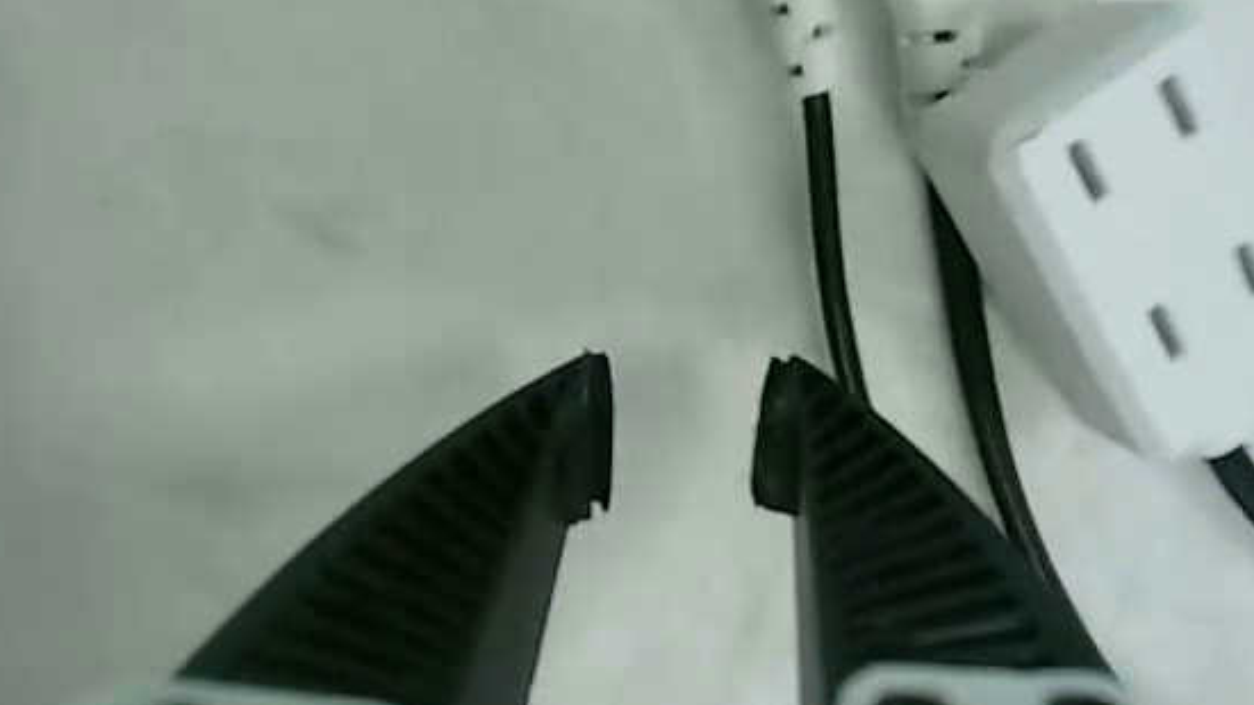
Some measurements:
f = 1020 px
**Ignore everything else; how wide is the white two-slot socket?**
About 3.1 centimetres.

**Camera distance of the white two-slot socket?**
About 10.8 centimetres.

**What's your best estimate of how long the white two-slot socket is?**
About 5.3 centimetres.

